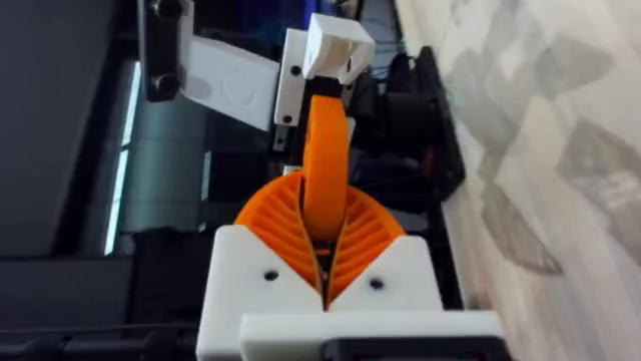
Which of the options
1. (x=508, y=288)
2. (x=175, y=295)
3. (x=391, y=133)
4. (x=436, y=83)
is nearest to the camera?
(x=508, y=288)

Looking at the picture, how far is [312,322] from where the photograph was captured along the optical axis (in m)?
0.105

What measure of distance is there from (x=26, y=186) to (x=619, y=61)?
184.5 centimetres

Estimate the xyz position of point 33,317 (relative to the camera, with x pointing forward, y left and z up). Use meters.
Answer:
(1.225, 0.974, -0.475)

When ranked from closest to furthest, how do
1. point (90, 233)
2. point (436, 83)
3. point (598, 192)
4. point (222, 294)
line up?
point (222, 294), point (598, 192), point (436, 83), point (90, 233)

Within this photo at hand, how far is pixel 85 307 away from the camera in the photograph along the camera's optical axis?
125.2cm

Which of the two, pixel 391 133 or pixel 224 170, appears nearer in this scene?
pixel 391 133

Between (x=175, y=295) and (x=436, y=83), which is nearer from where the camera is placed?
(x=436, y=83)

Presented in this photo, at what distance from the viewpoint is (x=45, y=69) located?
1659 millimetres

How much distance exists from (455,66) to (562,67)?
0.166 metres

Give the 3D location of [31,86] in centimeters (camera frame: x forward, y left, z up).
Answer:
(161.5, 129.3, 39.2)

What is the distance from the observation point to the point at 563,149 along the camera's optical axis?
0.832 feet

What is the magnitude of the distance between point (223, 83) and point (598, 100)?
268mm

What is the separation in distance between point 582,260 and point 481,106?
17.4 cm

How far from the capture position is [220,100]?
31.2cm

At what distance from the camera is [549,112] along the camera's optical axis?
26.7cm

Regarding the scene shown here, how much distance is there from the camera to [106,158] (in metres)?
1.722

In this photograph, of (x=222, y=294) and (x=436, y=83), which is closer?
(x=222, y=294)

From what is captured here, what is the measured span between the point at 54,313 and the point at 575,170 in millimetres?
1541

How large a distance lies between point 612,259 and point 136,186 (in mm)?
1890

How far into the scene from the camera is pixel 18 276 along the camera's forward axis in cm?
125.6

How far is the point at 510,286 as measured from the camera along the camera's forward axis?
0.311 metres

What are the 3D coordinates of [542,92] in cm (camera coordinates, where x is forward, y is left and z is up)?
(27.4, -16.3, 6.2)
